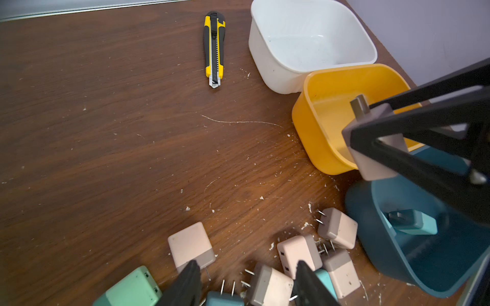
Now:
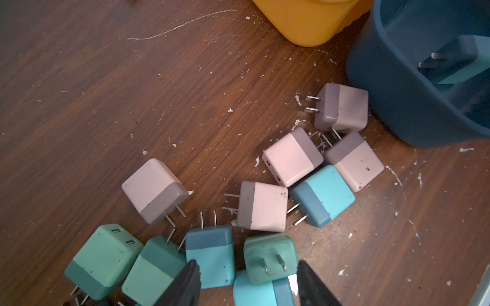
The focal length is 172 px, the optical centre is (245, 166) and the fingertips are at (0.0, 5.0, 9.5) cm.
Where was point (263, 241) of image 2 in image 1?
out of view
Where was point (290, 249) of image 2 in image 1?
out of view
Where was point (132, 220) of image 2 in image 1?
[158, 266]
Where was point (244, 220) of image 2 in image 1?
[258, 300]
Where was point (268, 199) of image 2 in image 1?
[278, 286]
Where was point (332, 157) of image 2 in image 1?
[329, 266]
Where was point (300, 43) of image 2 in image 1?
[319, 169]
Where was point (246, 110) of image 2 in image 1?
[273, 202]
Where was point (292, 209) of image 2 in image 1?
[292, 299]
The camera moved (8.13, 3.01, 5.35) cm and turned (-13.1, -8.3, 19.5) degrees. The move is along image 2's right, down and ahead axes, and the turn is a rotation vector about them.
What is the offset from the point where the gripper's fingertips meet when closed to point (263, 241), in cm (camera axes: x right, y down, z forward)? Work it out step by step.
In image 1: out of view, so can't triangulate
Depth ~ 14.2 cm
Right of the camera ~ 1.5 cm
Down from the camera ~ 5.8 cm
From the fingertips = (right, down, depth) - fingertips = (1.5, 5.8, 14.2) - (0.0, 5.0, 9.5) = (1.5, 0.8, 4.7) cm
Between the fingers? no
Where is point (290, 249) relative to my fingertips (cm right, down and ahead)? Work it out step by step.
In image 1: out of view, so can't triangulate
Depth ~ 13.5 cm
Right of the camera ~ 3.5 cm
Down from the camera ~ 6.0 cm
From the fingertips = (right, down, depth) - fingertips = (3.5, 6.0, 13.5) - (0.0, 5.0, 9.5) = (3.5, 1.0, 4.0) cm
Between the fingers? no
